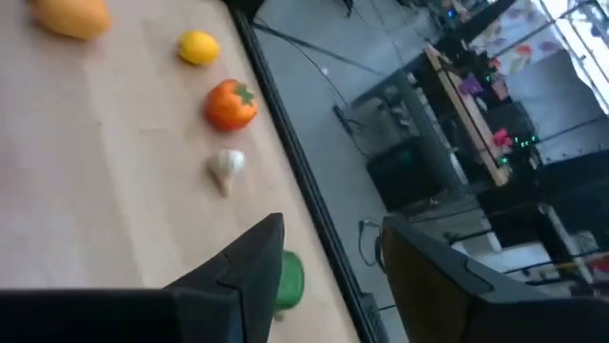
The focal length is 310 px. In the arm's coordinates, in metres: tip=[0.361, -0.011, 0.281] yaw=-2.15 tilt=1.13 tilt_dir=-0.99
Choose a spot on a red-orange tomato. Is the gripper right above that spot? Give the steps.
Red-orange tomato: at (231, 106)
Spot straight below the gripper: (118, 328)
Error right in the image ≈ 0.045 m
Error up in the image ≈ 0.298 m
Image right, in the arm's axes = (cos(yaw), sin(yaw)) = (cos(-2.15), sin(-2.15)) = (-0.547, -0.837)
Image up, in the arm's axes = (-sin(yaw), cos(yaw)) = (0.837, -0.547)
Move = error right * image right + error up * image up = 0.045 * (-0.547, -0.837) + 0.298 * (0.837, -0.547) = (0.225, -0.201) m
Target = tip + move = (0.361, -0.011) + (0.225, -0.201) = (0.586, -0.212) m
Distance to move = sqrt(0.225^2 + (-0.201)^2) = 0.302 m
Lined up (within 0.02 m)? 0.302 >= 0.02, so no
